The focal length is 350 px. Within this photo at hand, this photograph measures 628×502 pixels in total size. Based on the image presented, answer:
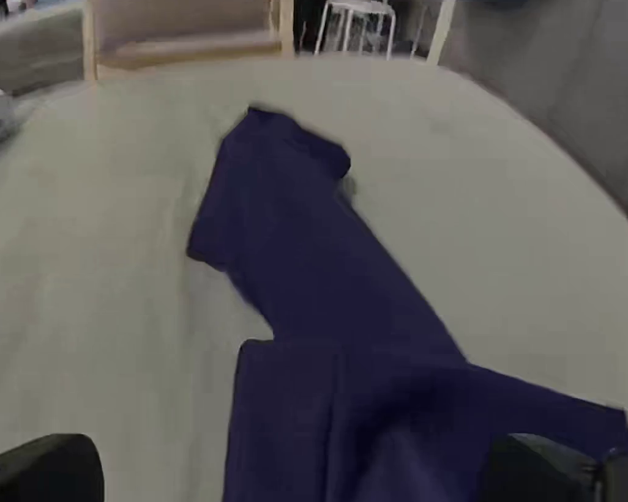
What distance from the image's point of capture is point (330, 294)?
8.05 inches

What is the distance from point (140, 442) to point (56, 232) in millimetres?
186

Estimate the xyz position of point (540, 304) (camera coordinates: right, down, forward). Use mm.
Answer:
(196, 42, 258)

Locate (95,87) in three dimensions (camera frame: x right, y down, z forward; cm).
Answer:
(-32.6, -25.7, 42.7)

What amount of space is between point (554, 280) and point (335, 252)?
22.6 centimetres

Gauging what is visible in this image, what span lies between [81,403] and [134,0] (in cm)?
83.2

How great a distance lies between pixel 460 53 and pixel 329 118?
0.489 meters

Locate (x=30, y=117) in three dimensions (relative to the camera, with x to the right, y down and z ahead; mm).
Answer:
(-390, -198, 359)

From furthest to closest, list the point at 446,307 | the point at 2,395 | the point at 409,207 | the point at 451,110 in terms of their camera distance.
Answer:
1. the point at 451,110
2. the point at 409,207
3. the point at 446,307
4. the point at 2,395

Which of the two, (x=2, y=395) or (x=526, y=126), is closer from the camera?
(x=2, y=395)

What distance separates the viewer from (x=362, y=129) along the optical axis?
399mm

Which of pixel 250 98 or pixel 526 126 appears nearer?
pixel 250 98

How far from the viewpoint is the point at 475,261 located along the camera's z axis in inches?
10.92

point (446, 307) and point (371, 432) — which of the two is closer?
point (371, 432)

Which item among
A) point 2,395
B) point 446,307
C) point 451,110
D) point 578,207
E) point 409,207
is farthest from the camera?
point 451,110

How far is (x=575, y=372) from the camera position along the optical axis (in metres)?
0.218

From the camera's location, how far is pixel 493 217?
32.4 centimetres

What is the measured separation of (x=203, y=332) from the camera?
20.0 centimetres

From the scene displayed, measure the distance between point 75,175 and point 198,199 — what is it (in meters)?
0.138

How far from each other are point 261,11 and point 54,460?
0.972m

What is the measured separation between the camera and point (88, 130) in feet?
1.107

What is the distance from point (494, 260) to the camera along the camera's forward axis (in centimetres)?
28.2

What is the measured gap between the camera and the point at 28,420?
13.9cm
